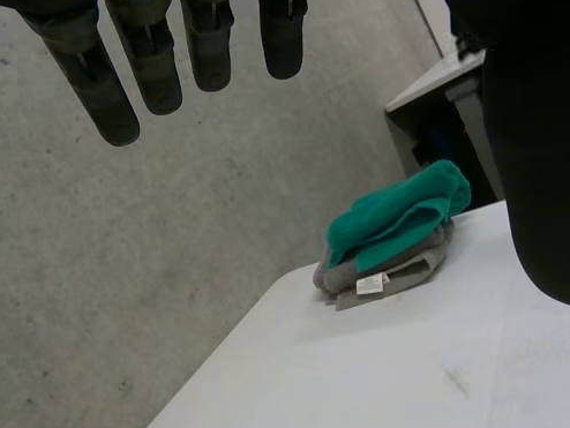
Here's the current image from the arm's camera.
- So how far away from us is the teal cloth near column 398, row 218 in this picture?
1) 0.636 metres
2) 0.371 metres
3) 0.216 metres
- 1) 0.636 metres
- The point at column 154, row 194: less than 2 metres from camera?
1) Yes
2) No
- 1) Yes
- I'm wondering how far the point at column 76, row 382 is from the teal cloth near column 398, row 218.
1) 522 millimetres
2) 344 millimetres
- 1) 522 millimetres
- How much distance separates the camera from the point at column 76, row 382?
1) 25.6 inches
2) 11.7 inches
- 1) 25.6 inches
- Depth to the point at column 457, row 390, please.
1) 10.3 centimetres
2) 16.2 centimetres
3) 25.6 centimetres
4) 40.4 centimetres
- 4) 40.4 centimetres
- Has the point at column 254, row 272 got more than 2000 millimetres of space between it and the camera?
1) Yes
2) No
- 2) No
